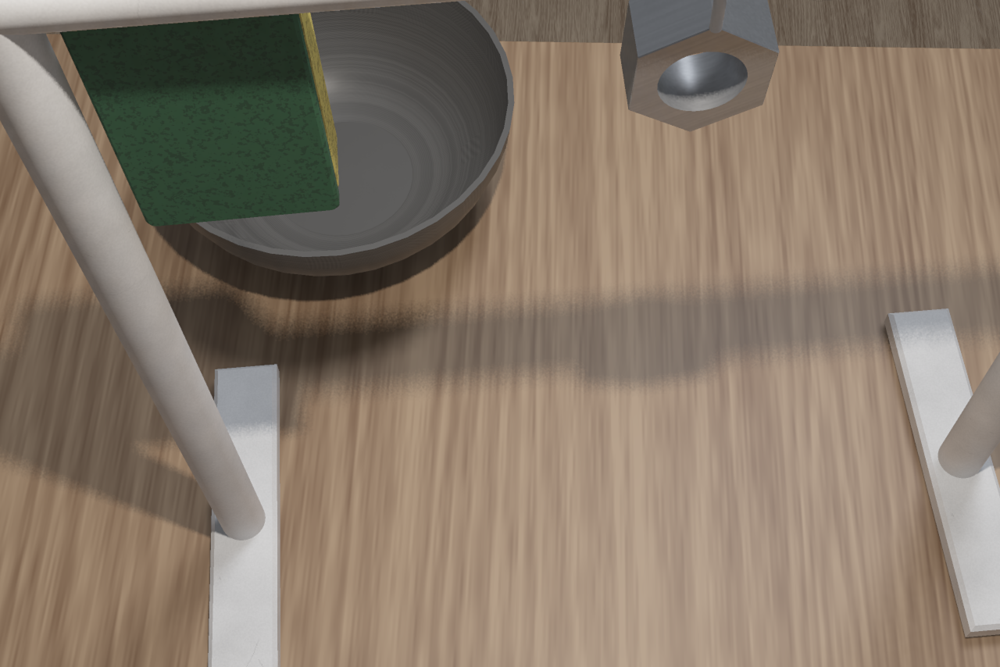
Say how far the nut seen at (701,76) is from the sponge seen at (215,115).
=> around 5.4 inches
Say the depth of the nut seen at (701,76).
=> around 15.3 inches
Of pixel (415,58) and the sponge seen at (215,115), which has the smaller depth?
=> the sponge seen at (215,115)
what depth is pixel (516,30) at
=> around 68.5 inches
Depth to pixel (374,128), please.
=> around 28.9 inches
Is pixel (242,368) less than 50 inches away from where the picture was taken? Return a boolean.
=> true
Could you tell me how far apart pixel (319,80) and pixel (415,58) really are?
=> around 14.0 inches
How far is pixel (976,502) beyond pixel (319,80) as seen from the camera?
=> around 9.1 inches
